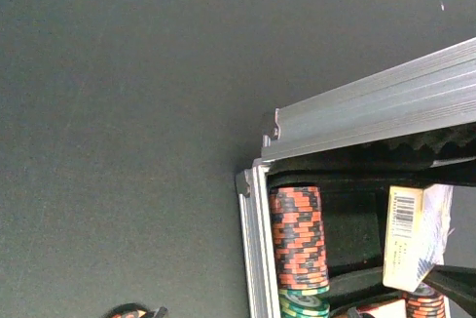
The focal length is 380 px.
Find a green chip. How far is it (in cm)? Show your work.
Pixel: (311, 305)
Opposite edges: (280, 304), (329, 306)
Size in the image = √((329 - 280)² + (306 - 304)²) = 49 px
True size ≈ 3.5 cm
Distance from the camera = focal length × true size / size in the image = 380 × 3.5 / 49 = 27.1 cm
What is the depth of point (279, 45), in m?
0.32
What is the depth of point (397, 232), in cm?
23.8
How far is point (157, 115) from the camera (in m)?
0.25
